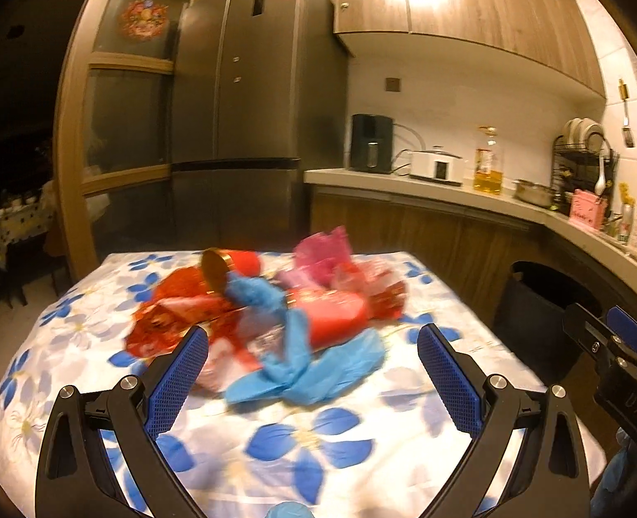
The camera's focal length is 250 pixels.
Prompt: What depth would a depth sensor at the camera report for the point at (225, 196)?
Response: It's about 99.7 cm away.

Prompt: What distance separates the point at (208, 241) from the point at (172, 404)?
Response: Estimated: 116.3 cm.

Prompt: distance camera the point at (172, 404)
Response: The depth is 6.8 cm.

